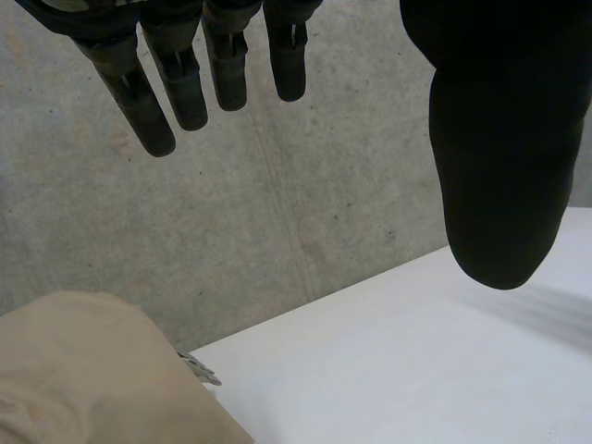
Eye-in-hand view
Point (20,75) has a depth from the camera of 58.3 centimetres.
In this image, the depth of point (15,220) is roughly 59.8 centimetres.
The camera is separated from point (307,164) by 73.9 centimetres.
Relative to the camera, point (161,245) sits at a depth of 66.9 centimetres.
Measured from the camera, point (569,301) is 48.3 centimetres away.
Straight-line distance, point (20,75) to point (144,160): 22.6 centimetres.
